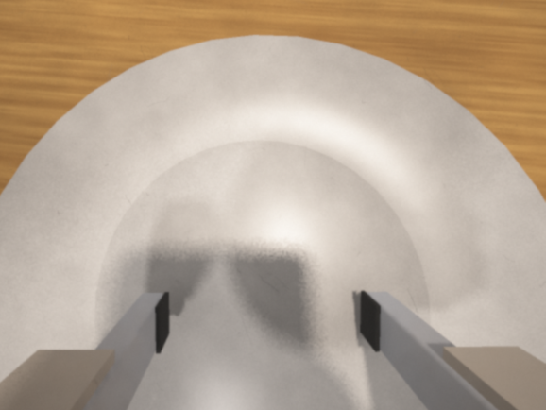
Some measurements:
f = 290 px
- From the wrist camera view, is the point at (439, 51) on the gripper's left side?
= no
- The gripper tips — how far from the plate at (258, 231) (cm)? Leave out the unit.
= 3.6
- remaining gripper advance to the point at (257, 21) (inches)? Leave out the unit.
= 2.3
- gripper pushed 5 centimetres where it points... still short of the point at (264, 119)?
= no
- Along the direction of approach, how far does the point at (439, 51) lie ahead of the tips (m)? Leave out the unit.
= 0.046
